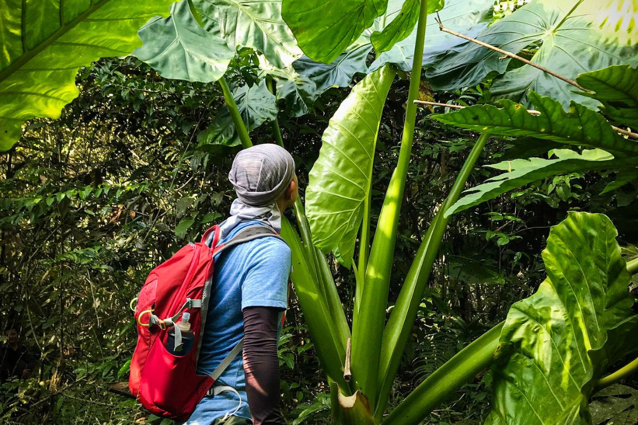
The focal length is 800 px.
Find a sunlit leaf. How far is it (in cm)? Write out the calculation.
Location: (345, 166)
Edges: (325, 250), (372, 73)
Span in the image = sqrt((372 - 325)^2 + (250 - 73)^2) = 183 px
Physical span ≈ 62.1 cm
Depth = focal length * physical span / span in the image = 800 * 62.1 / 183 = 271.5 cm
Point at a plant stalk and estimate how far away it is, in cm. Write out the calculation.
Location: (417, 284)
Edges: (375, 414), (480, 135)
Span in the image = sqrt((480 - 375)^2 + (414 - 135)^2) = 298 px
Physical span ≈ 100.2 cm
Depth = focal length * physical span / span in the image = 800 * 100.2 / 298 = 269.0 cm
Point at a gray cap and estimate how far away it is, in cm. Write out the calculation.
Location: (261, 174)
Edges: (236, 194), (287, 152)
Span in the image = sqrt((287 - 236)^2 + (194 - 152)^2) = 66 px
Physical span ≈ 18.3 cm
Depth = focal length * physical span / span in the image = 800 * 18.3 / 66 = 221.8 cm
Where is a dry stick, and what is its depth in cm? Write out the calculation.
Location: (511, 55)
Edges: (436, 19), (591, 91)
Span in the image = sqrt((591 - 436)^2 + (91 - 19)^2) = 171 px
Physical span ≈ 43.4 cm
Depth = focal length * physical span / span in the image = 800 * 43.4 / 171 = 203.0 cm
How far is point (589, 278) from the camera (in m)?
1.807
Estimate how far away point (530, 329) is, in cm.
187.1
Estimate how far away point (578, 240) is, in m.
1.789
